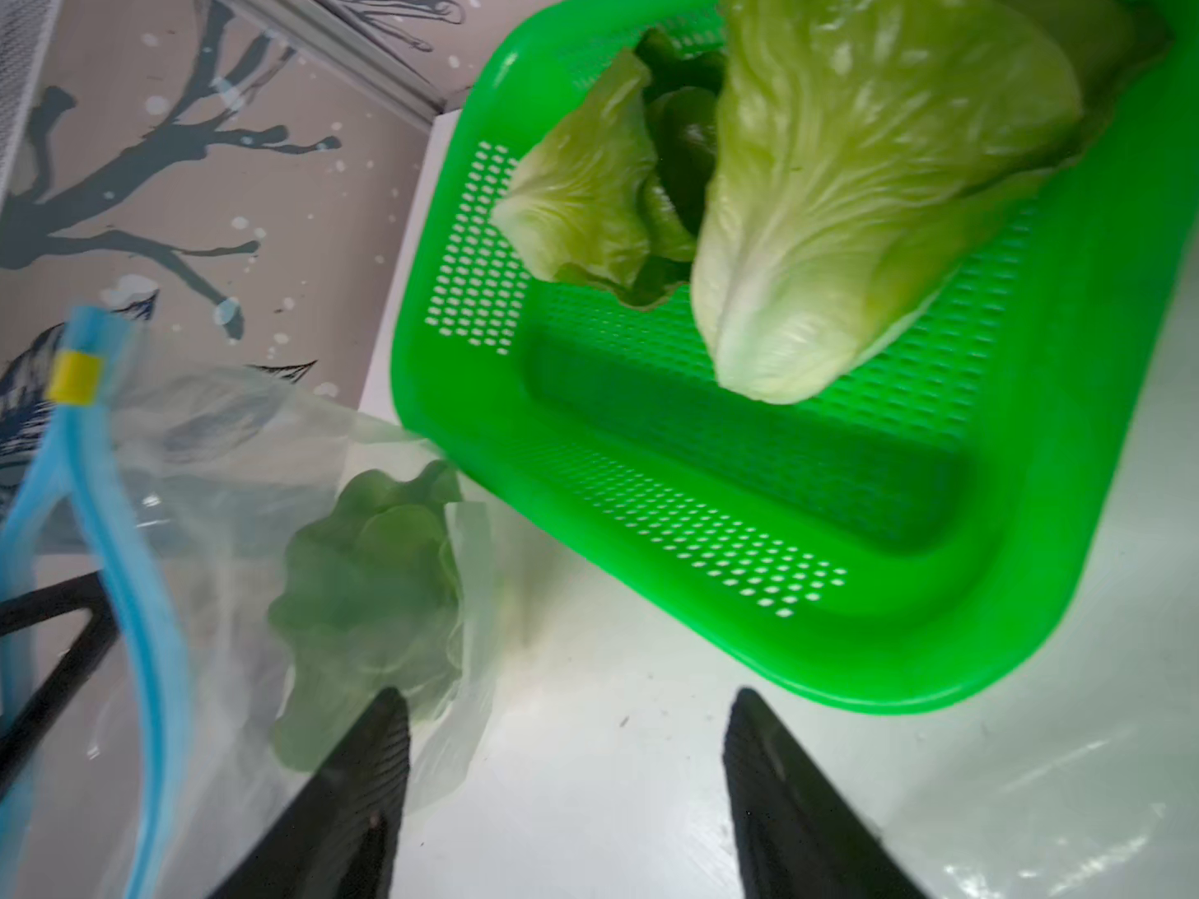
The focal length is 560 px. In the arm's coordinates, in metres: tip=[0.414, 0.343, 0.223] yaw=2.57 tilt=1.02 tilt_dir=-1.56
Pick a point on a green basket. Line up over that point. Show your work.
Green basket: pixel (1052, 594)
Spot straight below the gripper: (812, 665)
Gap right in the image ≈ 0.064 m
Gap up in the image ≈ 0.020 m
Image right, in the arm's axes = (cos(yaw), sin(yaw)) = (cos(2.57), sin(2.57)) = (-0.841, 0.541)
Image up, in the arm's axes = (-sin(yaw), cos(yaw)) = (-0.541, -0.841)
Move = gap right × image right + gap up × image up = 0.064 × (-0.841, 0.541) + 0.020 × (-0.541, -0.841) = (-0.065, 0.018) m
New position = tip + move = (0.414, 0.343) + (-0.065, 0.018) = (0.349, 0.361) m
Length of the move = √((-0.065)² + 0.018²) = 0.067 m
Lined up before moving (within 0.02 m)? 0.067 ≥ 0.02, so no
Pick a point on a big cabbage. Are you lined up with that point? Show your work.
Big cabbage: pixel (856, 168)
Spot straight below the gripper: (812, 665)
Gap right in the image ≈ 0.044 m
Gap up in the image ≈ 0.137 m
Image right, in the arm's axes = (cos(yaw), sin(yaw)) = (cos(2.57), sin(2.57)) = (-0.841, 0.541)
Image up, in the arm's axes = (-sin(yaw), cos(yaw)) = (-0.541, -0.841)
Move = gap right × image right + gap up × image up = 0.044 × (-0.841, 0.541) + 0.137 × (-0.541, -0.841) = (-0.111, -0.091) m
New position = tip + move = (0.414, 0.343) + (-0.111, -0.091) = (0.303, 0.252) m
Length of the move = √((-0.111)² + (-0.091)²) = 0.144 m
Lined up (within 0.02 m)? 0.144 ≥ 0.02, so no
